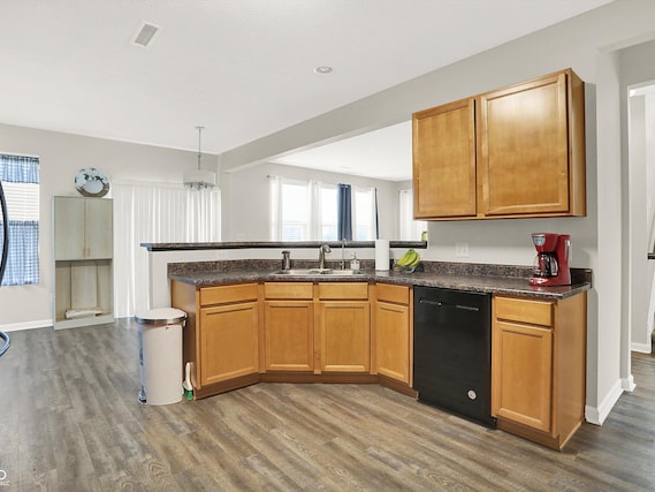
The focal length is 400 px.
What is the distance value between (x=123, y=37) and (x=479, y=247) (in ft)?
9.95

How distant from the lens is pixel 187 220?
6.69m

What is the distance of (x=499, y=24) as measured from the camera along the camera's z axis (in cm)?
257

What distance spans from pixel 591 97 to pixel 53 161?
20.4 ft

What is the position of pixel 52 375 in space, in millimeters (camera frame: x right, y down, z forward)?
(-2382, 1118, 3550)

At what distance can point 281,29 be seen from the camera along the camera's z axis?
8.96 ft

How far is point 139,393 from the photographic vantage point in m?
3.09

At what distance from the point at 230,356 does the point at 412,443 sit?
1.51 m

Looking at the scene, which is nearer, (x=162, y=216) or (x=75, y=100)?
(x=75, y=100)

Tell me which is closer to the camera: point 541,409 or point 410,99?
point 541,409

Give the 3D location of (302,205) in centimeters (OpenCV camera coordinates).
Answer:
(-53, -86, 855)

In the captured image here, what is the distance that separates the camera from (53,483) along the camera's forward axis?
1994 millimetres

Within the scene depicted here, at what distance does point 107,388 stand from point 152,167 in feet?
13.3

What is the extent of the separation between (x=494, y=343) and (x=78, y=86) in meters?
4.24

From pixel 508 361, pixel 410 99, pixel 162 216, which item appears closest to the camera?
pixel 508 361

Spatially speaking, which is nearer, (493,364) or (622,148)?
(493,364)

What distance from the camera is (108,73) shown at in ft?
11.6

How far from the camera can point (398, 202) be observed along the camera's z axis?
10320 millimetres

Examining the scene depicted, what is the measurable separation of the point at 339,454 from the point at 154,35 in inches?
118

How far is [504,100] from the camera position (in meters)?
2.55

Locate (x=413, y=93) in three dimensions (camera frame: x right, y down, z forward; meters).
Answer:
(0.76, -1.32, 3.45)

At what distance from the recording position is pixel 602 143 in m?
2.47

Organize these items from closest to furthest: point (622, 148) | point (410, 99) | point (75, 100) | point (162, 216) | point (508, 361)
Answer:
point (508, 361)
point (622, 148)
point (410, 99)
point (75, 100)
point (162, 216)
